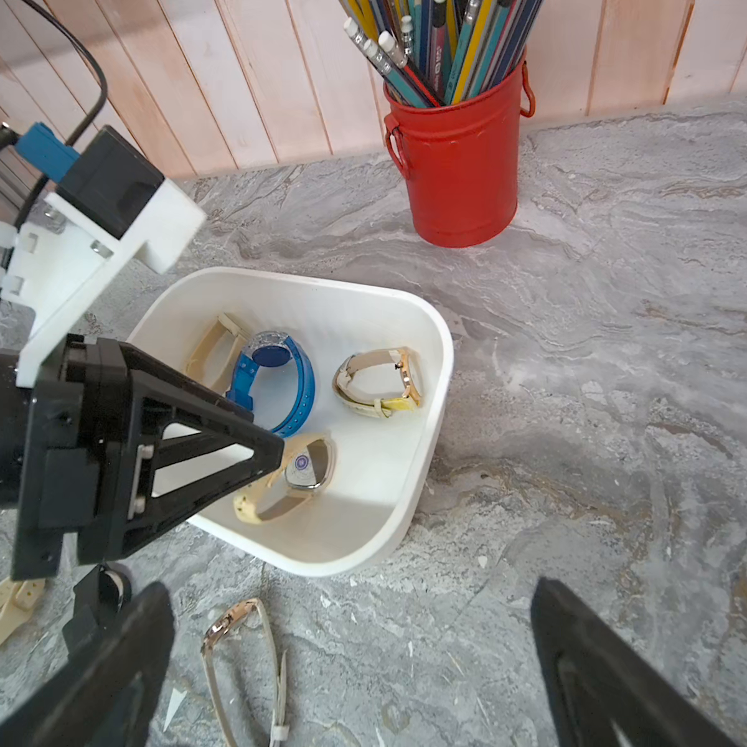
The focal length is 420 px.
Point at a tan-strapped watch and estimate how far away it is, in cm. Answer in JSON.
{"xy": [391, 356], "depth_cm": 30.5}
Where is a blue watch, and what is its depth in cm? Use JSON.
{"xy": [271, 348], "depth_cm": 32.4}
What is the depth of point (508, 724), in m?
0.202
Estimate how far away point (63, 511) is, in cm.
13.9
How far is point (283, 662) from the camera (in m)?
0.241
